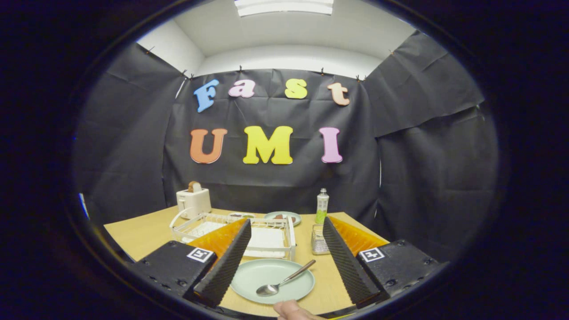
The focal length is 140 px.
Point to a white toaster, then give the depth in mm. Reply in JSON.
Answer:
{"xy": [193, 200], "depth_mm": 564}

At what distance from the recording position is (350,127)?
102.7 cm

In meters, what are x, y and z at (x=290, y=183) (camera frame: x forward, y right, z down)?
(0.966, 0.016, 0.151)

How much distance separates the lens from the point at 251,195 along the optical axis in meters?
0.942

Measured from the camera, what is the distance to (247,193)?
3.086 ft

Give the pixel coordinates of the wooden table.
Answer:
(142, 234)

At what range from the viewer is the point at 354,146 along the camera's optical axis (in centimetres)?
103.4

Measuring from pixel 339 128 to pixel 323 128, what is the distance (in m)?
0.136

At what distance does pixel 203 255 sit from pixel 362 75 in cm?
184.9

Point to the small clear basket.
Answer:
(319, 240)

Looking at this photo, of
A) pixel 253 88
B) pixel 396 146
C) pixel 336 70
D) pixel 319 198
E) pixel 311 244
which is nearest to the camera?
pixel 311 244

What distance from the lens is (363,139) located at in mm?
1029

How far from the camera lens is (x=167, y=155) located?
84.0 cm

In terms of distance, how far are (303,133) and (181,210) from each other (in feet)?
3.164

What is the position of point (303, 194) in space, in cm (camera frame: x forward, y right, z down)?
(96.9, 10.6, 23.9)

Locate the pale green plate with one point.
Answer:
(271, 280)

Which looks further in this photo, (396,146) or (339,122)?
(339,122)

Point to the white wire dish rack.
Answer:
(268, 238)

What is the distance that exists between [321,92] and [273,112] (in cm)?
47.9

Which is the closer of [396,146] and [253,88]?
[396,146]

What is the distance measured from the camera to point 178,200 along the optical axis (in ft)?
1.751

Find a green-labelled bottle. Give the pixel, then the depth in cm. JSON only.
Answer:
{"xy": [322, 205], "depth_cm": 67.8}

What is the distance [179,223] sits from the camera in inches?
17.88
